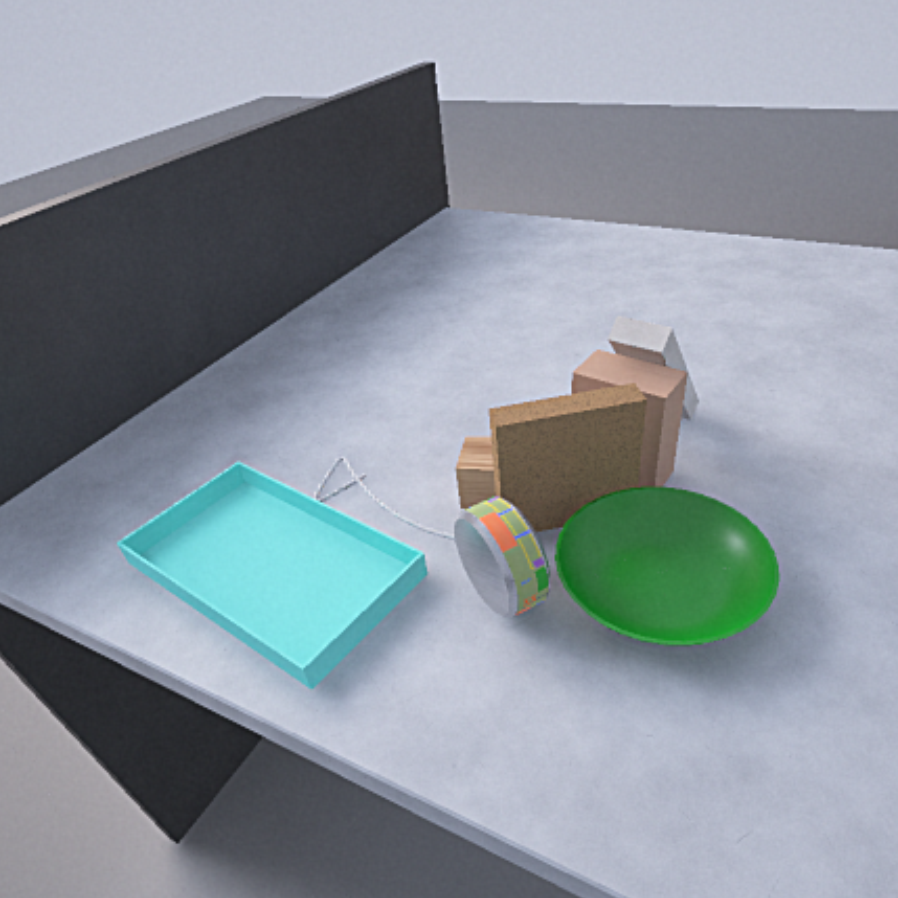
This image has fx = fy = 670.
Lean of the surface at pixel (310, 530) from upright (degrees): 89 deg
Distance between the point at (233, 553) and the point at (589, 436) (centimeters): 31.6 cm
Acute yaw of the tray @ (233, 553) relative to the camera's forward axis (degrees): 47 deg
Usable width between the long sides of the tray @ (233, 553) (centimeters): 12.4 cm
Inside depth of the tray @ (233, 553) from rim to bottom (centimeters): 2.2 cm
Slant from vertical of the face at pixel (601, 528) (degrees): 51 deg
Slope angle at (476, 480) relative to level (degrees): 89 deg
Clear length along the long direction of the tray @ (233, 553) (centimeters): 22.5 cm
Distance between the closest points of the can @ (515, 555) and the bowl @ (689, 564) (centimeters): 1.0 cm
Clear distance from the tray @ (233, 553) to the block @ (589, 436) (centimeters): 7.2 cm
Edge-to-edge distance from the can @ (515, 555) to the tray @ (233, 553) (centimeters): 2.8 cm
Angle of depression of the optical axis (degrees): 36 deg
